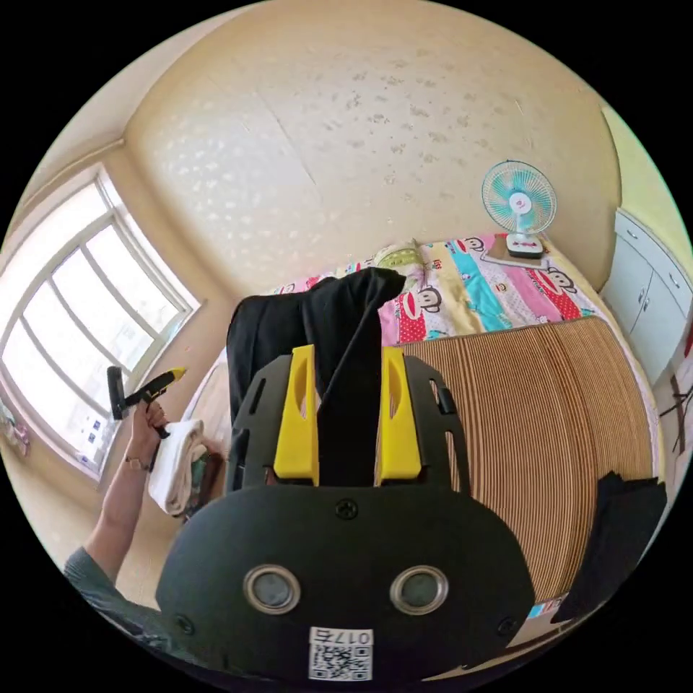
Query: For this image, is the camera closer to the point at (216,486) or not, when compared with the point at (490,429)?
Result: no
Query: When you look at this picture and think about how far things are from the camera, which would you say is nearer, the point at (272,234) or the point at (502,496)?
Result: the point at (502,496)
Query: Where along the depth axis is the point at (312,281), counting from the camera in cm?
Result: around 137.9 cm
Query: Compared with the point at (179,274), is the point at (512,432) farther from the camera?
Result: no
